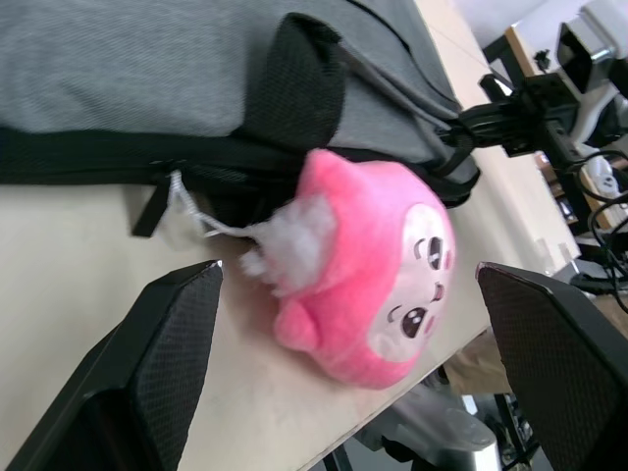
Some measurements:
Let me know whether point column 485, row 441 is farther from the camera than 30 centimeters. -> yep
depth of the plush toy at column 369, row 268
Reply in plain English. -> Roughly 13.9 centimeters.
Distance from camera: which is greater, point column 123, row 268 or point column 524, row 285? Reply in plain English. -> Point column 123, row 268.
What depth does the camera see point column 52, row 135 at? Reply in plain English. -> Maybe 11.0 centimeters.
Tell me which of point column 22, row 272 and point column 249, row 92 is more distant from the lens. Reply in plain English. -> That would be point column 249, row 92.
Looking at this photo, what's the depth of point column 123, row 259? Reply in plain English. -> About 12.7 centimeters.
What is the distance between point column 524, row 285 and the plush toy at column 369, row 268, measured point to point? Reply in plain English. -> I get 6.3 centimeters.
